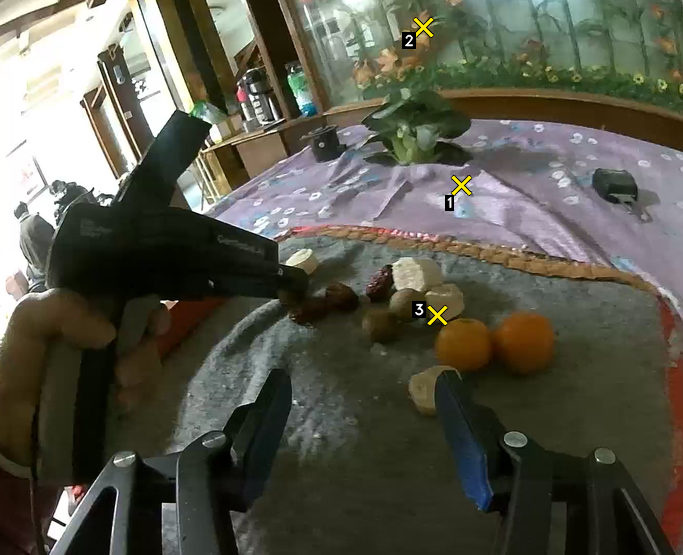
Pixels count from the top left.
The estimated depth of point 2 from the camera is 0.994 m.
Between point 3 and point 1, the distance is 0.223 m.
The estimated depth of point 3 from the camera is 0.196 m.
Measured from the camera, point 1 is 0.354 m away.
